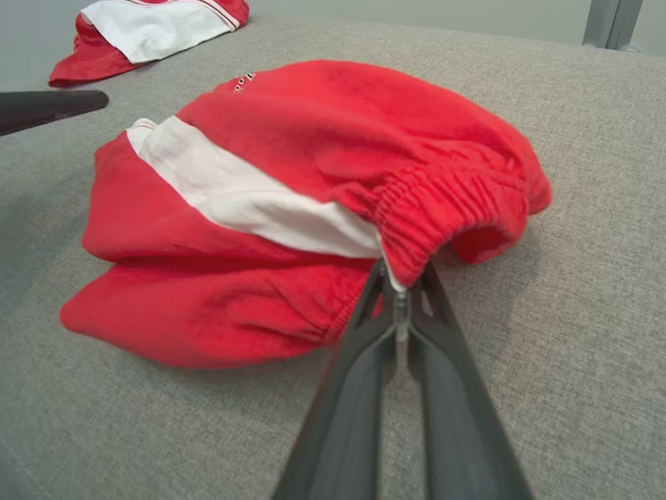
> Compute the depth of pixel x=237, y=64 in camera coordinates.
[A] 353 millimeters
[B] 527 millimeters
[A] 353 millimeters
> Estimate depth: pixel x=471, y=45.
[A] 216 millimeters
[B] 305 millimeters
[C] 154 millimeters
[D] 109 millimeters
[B] 305 millimeters
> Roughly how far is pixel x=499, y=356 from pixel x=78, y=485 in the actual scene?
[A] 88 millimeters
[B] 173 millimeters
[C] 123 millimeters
[B] 173 millimeters
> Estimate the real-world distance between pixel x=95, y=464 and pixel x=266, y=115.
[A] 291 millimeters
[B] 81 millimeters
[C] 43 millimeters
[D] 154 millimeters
[D] 154 millimeters
